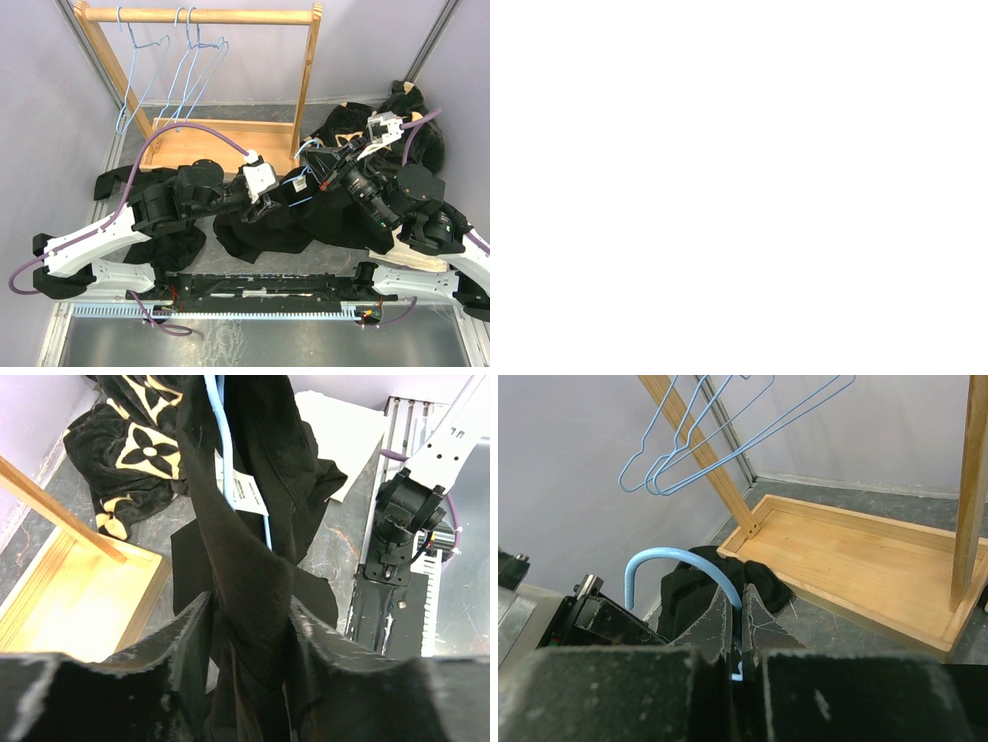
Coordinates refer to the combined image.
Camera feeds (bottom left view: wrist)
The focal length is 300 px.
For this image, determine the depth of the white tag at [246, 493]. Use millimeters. 146 millimeters.
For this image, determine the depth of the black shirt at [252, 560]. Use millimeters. 102 millimeters.
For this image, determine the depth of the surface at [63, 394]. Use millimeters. 704 millimeters.
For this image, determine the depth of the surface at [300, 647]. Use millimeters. 85 millimeters.
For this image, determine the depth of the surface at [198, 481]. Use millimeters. 103 millimeters.
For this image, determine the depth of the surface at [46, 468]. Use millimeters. 691 millimeters.
